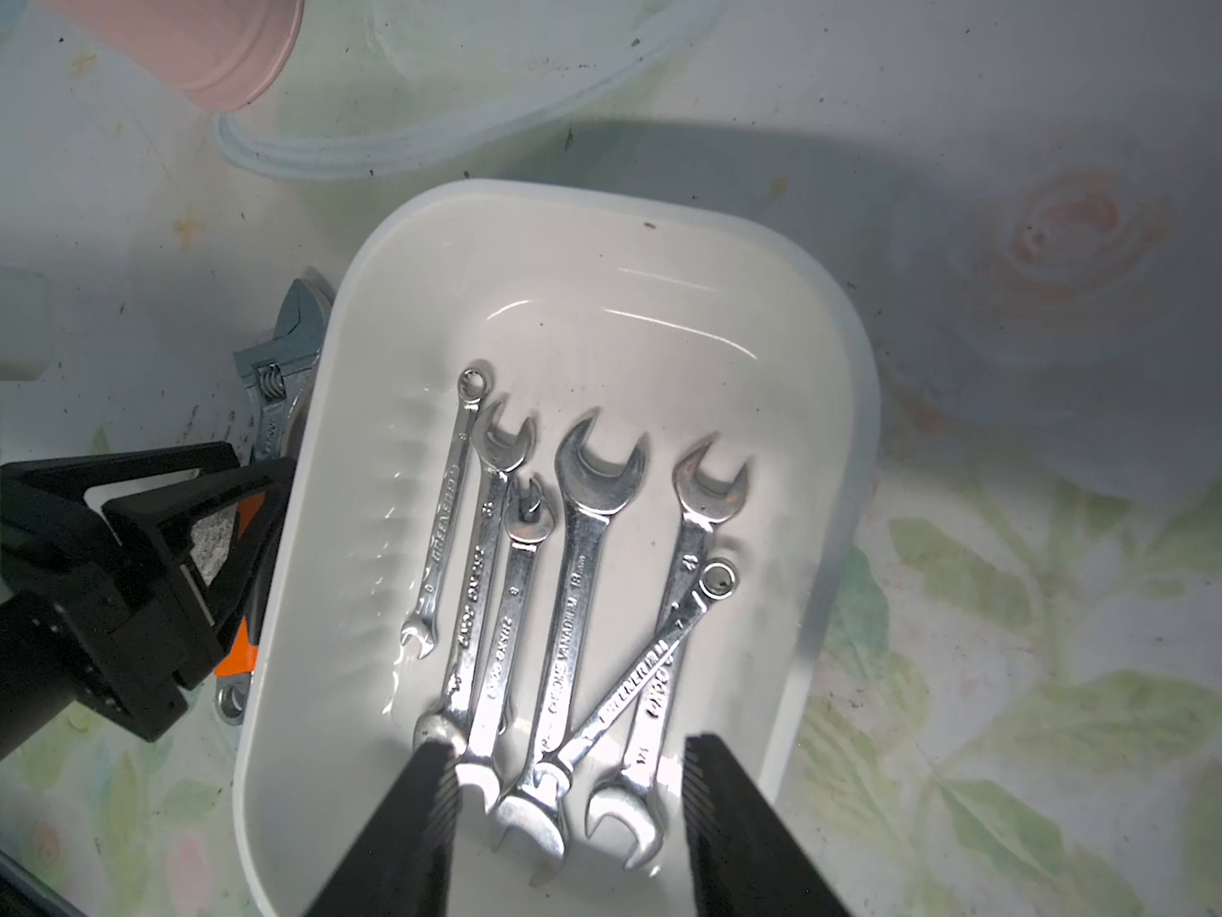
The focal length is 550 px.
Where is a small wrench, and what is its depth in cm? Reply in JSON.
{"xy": [528, 533], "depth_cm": 22.7}
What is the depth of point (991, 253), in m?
0.178
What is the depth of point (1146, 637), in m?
0.163
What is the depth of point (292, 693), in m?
0.204
